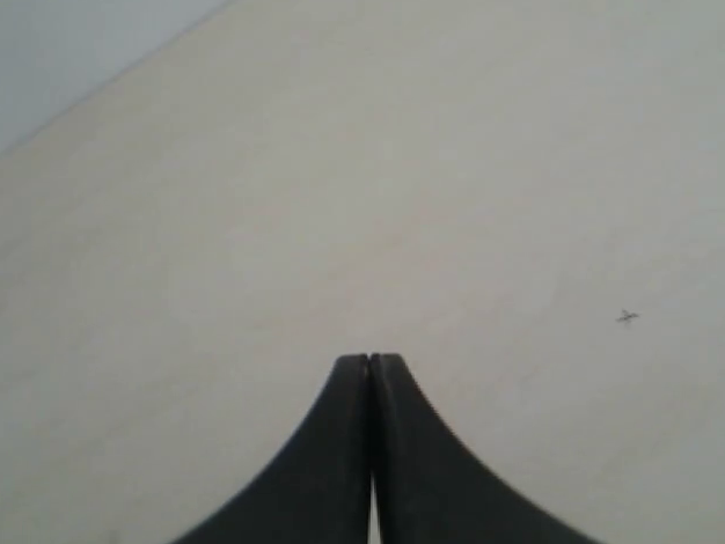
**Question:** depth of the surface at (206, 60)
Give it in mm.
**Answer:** approx. 453 mm

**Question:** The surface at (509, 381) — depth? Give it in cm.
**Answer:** approx. 29.5 cm

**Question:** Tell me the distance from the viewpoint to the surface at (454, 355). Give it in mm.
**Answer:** approx. 308 mm

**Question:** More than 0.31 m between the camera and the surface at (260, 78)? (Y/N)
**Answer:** Y

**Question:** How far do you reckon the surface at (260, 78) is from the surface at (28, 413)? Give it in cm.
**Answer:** approx. 28.2 cm

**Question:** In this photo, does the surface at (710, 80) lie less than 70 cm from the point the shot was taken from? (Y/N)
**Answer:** Y

